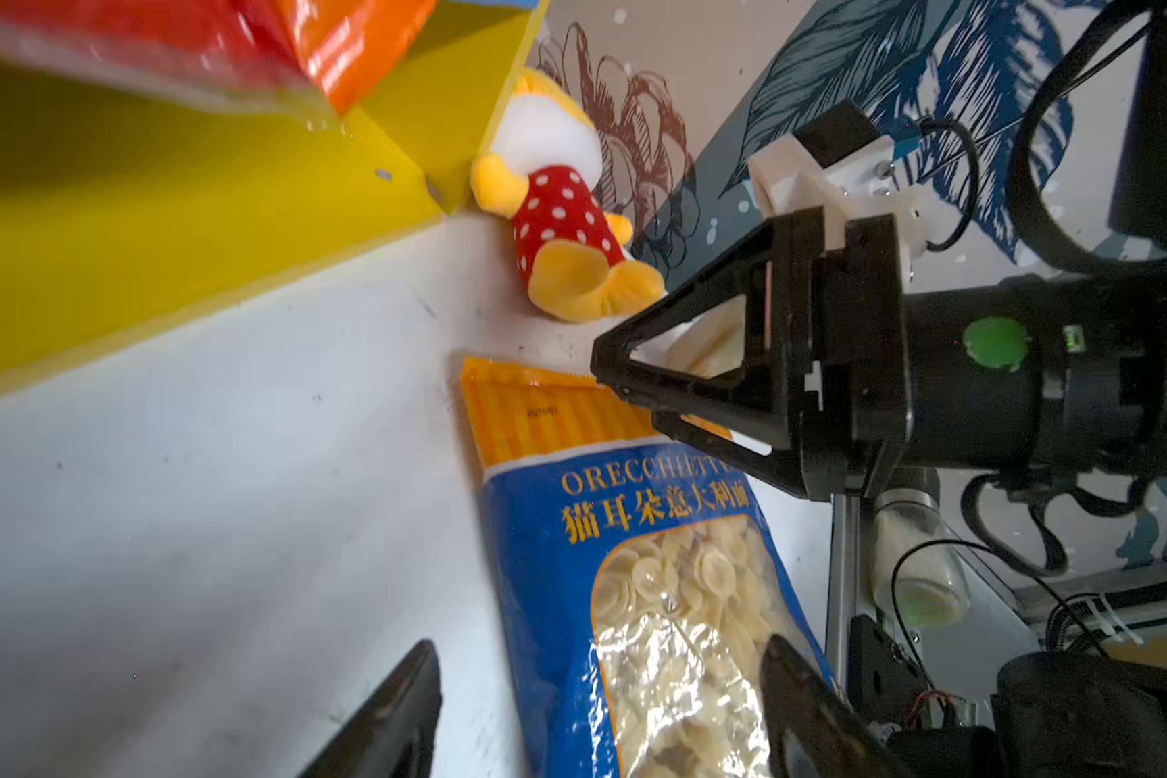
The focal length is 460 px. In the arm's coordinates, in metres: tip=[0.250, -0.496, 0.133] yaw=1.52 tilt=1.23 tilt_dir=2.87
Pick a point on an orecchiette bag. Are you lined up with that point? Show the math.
Orecchiette bag: at (647, 595)
Spot straight below the gripper: (425, 727)
Error right in the picture: about 0.078 m
Error up in the picture: about 0.046 m
Picture right, in the arm's axes = (cos(yaw), sin(yaw)) = (cos(1.52), sin(1.52)) = (0.051, 0.999)
Picture up, in the arm's axes = (-sin(yaw), cos(yaw)) = (-0.999, 0.051)
Move = error right * picture right + error up * picture up = 0.078 * (0.051, 0.999) + 0.046 * (-0.999, 0.051) = (-0.042, 0.080) m
Target = tip + move = (0.250, -0.496) + (-0.042, 0.080) = (0.208, -0.416) m
Distance to move = sqrt((-0.042)^2 + 0.080^2) = 0.090 m
Lined up (within 0.02 m)? 0.090 >= 0.02, so no
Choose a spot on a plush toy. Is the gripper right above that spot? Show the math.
Plush toy: at (534, 178)
Spot straight below the gripper: (425, 727)
Error right in the picture: about -0.010 m, after correcting for the viewing angle (in raw pixels, the point is right of the landing spot)
Error up in the picture: about 0.277 m
Picture right, in the arm's axes = (cos(yaw), sin(yaw)) = (cos(1.52), sin(1.52)) = (0.051, 0.999)
Picture up, in the arm's axes = (-sin(yaw), cos(yaw)) = (-0.999, 0.051)
Move = error right * picture right + error up * picture up = -0.010 * (0.051, 0.999) + 0.277 * (-0.999, 0.051) = (-0.277, 0.004) m
Target = tip + move = (0.250, -0.496) + (-0.277, 0.004) = (-0.027, -0.492) m
Distance to move = sqrt((-0.277)^2 + 0.004^2) = 0.277 m
Lined up (within 0.02 m)? 0.277 >= 0.02, so no
